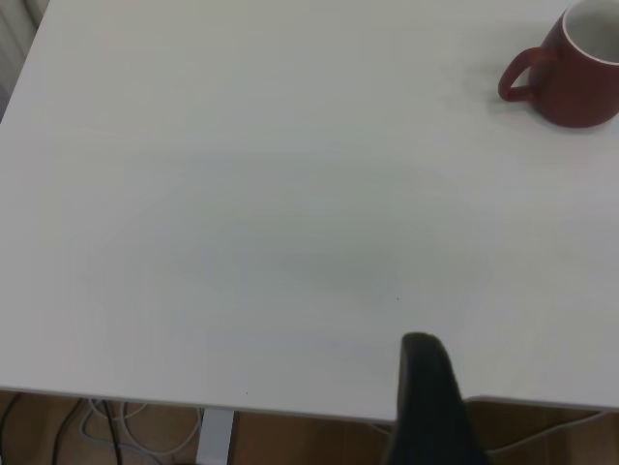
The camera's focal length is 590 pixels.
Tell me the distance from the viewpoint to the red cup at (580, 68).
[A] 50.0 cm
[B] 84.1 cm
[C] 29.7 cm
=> [A]
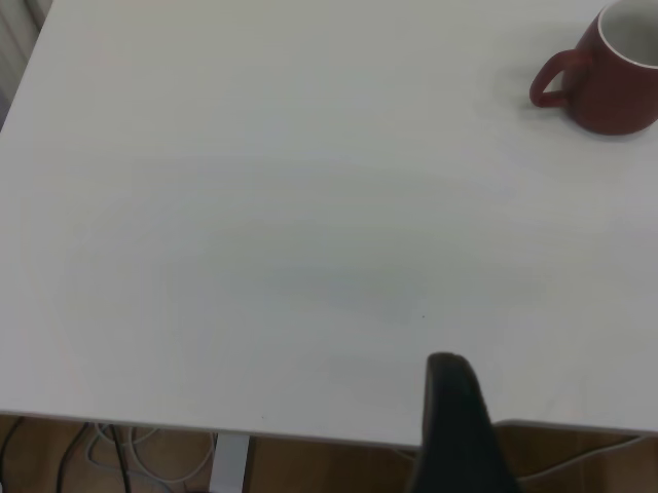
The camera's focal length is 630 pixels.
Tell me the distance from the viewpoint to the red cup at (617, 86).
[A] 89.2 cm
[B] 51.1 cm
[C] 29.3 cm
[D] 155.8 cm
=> [B]
